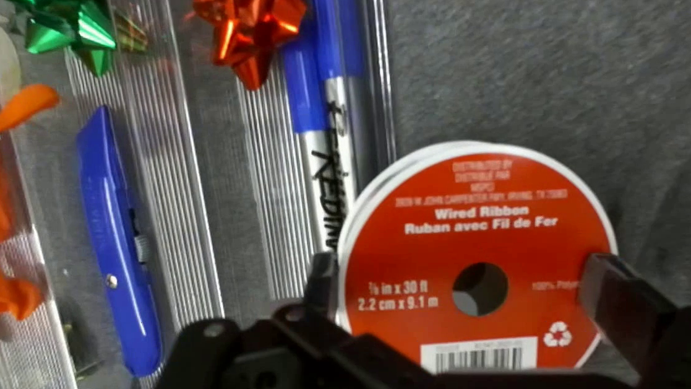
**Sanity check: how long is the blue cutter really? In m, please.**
0.133

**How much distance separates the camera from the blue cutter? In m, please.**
0.222

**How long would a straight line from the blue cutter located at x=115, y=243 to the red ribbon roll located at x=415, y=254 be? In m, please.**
0.157

